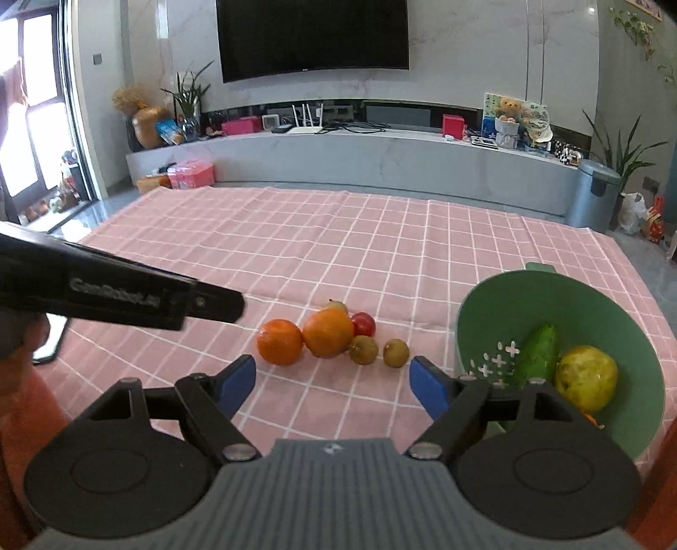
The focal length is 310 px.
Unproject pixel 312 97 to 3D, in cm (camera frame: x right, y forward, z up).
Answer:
(-13.6, 179.2, 121.8)

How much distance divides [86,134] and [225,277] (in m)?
2.784

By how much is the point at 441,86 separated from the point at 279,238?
165.7 centimetres

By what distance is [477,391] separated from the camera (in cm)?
8.5

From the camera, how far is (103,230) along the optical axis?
59.6 centimetres

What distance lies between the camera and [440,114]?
1.646 m

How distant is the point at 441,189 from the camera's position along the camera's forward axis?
1655mm

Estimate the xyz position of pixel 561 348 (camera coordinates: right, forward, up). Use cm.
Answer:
(23.1, 25.5, -6.3)

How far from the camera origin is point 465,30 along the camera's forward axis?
122.9cm

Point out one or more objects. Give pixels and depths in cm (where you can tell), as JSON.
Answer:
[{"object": "yellow-green pear", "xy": [586, 383], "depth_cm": 18.5}, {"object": "green colander", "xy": [593, 305], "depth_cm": 22.8}, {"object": "phone", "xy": [53, 339]}, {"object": "cucumber", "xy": [535, 356], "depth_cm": 22.8}, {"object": "red tomato", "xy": [364, 324], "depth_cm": 30.4}]

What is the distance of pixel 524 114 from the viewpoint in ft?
4.540

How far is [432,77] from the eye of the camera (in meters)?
1.489

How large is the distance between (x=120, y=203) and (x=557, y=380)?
9.256 ft

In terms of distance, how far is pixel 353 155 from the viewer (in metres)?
1.699

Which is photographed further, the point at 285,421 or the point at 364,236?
the point at 364,236

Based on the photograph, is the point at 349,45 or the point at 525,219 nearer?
the point at 525,219

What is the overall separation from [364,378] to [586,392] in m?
0.199
